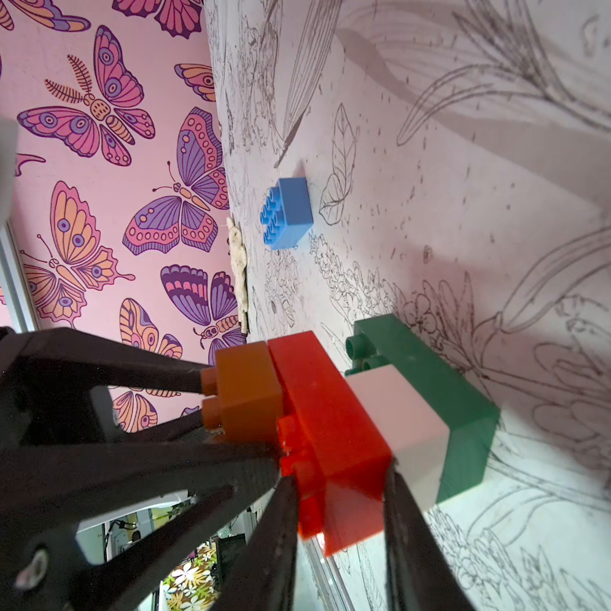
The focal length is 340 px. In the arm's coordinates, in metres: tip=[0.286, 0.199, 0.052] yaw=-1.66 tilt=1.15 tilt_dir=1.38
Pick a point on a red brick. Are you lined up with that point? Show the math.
Red brick: at (327, 417)
Going straight down, the gripper lands at: (342, 494)
Error right in the picture ≈ -0.012 m
Error up in the picture ≈ 0.015 m
Picture right, in the arm's axes = (cos(yaw), sin(yaw)) = (cos(-1.66), sin(-1.66)) = (-0.089, -0.996)
Picture up, in the arm's axes = (-sin(yaw), cos(yaw)) = (0.996, -0.089)
Move = error right × picture right + error up × picture up = -0.012 × (-0.089, -0.996) + 0.015 × (0.996, -0.089) = (0.016, 0.011) m
Target = tip + move = (0.286, 0.199) + (0.016, 0.011) = (0.302, 0.210) m
Distance to move = √(0.016² + 0.011²) = 0.019 m
Lined up (within 0.02 m)? 0.019 < 0.02, so yes
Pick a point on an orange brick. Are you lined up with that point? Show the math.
Orange brick: at (250, 395)
Going straight down, the gripper lands at: (342, 494)
Error right in the picture ≈ -0.030 m
Error up in the picture ≈ 0.015 m
Picture right, in the arm's axes = (cos(yaw), sin(yaw)) = (cos(-1.66), sin(-1.66)) = (-0.089, -0.996)
Picture up, in the arm's axes = (-sin(yaw), cos(yaw)) = (0.996, -0.089)
Move = error right × picture right + error up × picture up = -0.030 × (-0.089, -0.996) + 0.015 × (0.996, -0.089) = (0.018, 0.029) m
Target = tip + move = (0.286, 0.199) + (0.018, 0.029) = (0.304, 0.228) m
Distance to move = √(0.018² + 0.029²) = 0.034 m
Lined up (within 0.02 m)? 0.034 ≥ 0.02, so no
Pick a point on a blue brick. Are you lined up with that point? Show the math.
Blue brick: at (287, 210)
Going straight down, the gripper lands at: (342, 494)
Error right in the picture ≈ -0.164 m
Error up in the picture ≈ 0.050 m
Picture right, in the arm's axes = (cos(yaw), sin(yaw)) = (cos(-1.66), sin(-1.66)) = (-0.089, -0.996)
Picture up, in the arm's axes = (-sin(yaw), cos(yaw)) = (0.996, -0.089)
Move = error right × picture right + error up × picture up = -0.164 × (-0.089, -0.996) + 0.050 × (0.996, -0.089) = (0.064, 0.159) m
Target = tip + move = (0.286, 0.199) + (0.064, 0.159) = (0.350, 0.358) m
Distance to move = √(0.064² + 0.159²) = 0.171 m
Lined up (within 0.02 m)? 0.171 ≥ 0.02, so no
